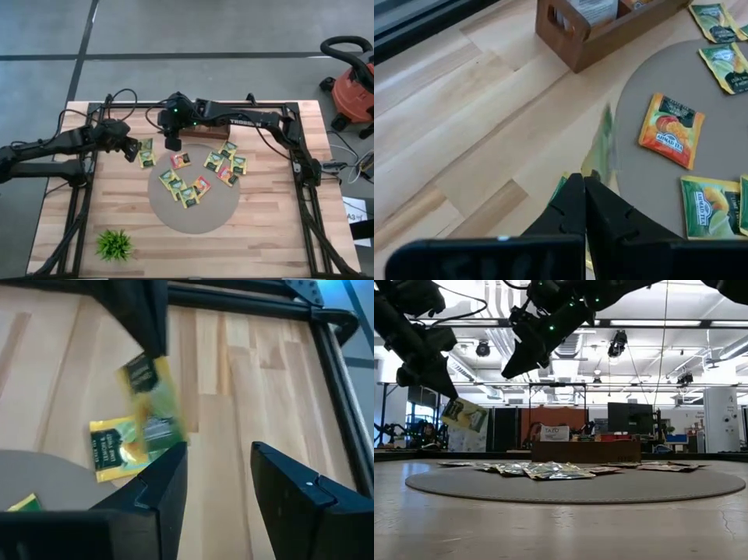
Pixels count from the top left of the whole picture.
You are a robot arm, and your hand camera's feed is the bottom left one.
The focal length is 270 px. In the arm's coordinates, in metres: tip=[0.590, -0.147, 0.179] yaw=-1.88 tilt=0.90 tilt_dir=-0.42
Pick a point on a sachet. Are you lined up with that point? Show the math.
Sachet: pixel (114, 451)
Where the gripper would land if lowered straight down: (186, 522)
Error right in the image ≈ -0.077 m
Error up in the image ≈ 0.066 m
Image right, in the arm's axes = (cos(yaw), sin(yaw)) = (cos(-1.88), sin(-1.88)) = (-0.304, -0.953)
Image up, in the arm's axes = (-sin(yaw), cos(yaw)) = (0.953, -0.304)
Move = error right × image right + error up × image up = -0.077 × (-0.304, -0.953) + 0.066 × (0.953, -0.304) = (0.086, 0.053) m
Goal = tip + move = (0.590, -0.147) + (0.086, 0.053) = (0.676, -0.094) m
Distance to move = √(0.086² + 0.053²) = 0.101 m
Lined up (within 0.02 m)? 0.101 ≥ 0.02, so no
